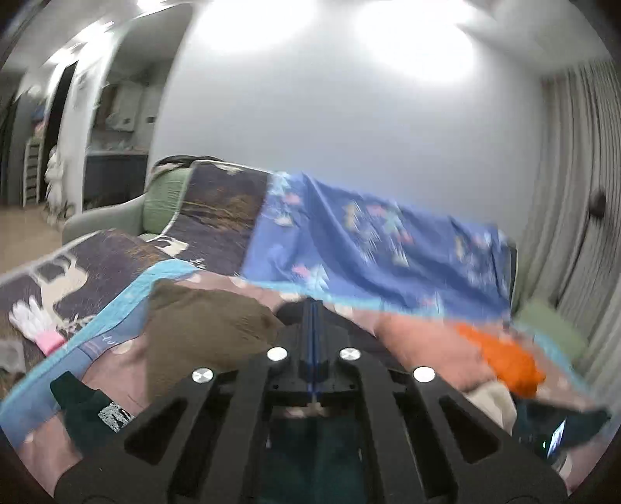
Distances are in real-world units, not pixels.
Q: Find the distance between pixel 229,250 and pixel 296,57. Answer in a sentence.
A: Taking depth into account, pixel 229,250 and pixel 296,57 are 1.264 m apart.
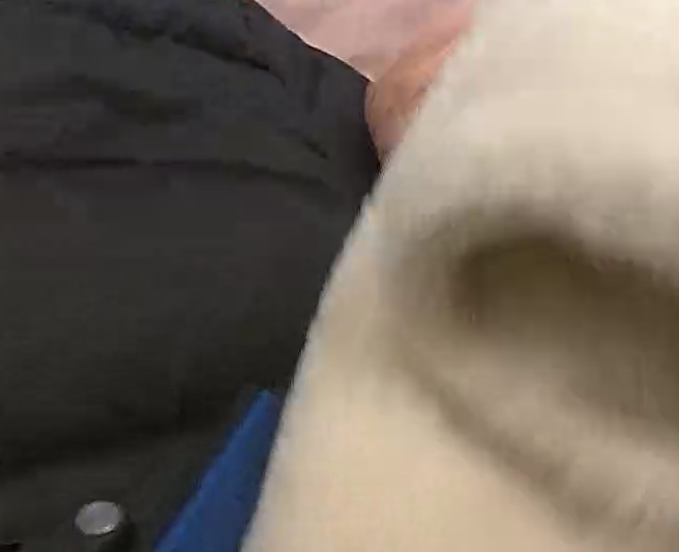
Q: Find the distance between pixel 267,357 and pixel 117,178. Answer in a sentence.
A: Taking depth into account, pixel 267,357 and pixel 117,178 are 0.062 m apart.
